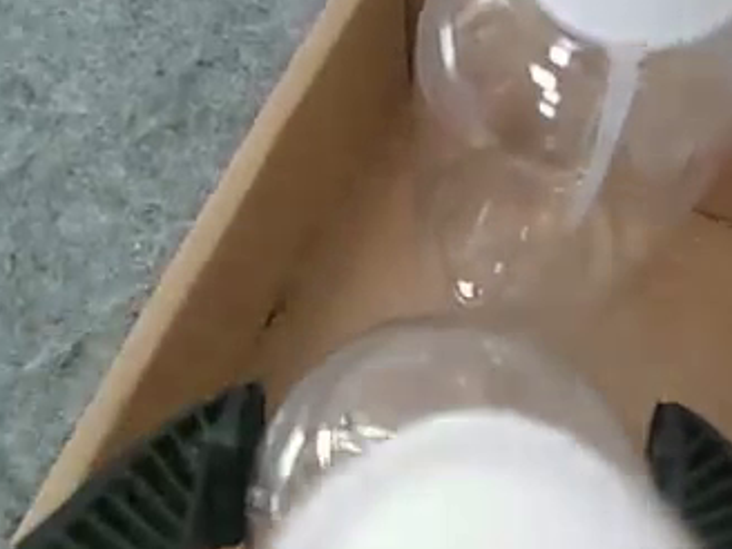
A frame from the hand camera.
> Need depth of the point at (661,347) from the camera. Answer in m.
0.210
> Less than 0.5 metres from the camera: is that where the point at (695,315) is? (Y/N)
Y
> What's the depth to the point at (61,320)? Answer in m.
0.216
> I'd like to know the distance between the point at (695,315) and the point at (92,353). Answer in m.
0.127
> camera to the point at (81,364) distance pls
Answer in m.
0.214
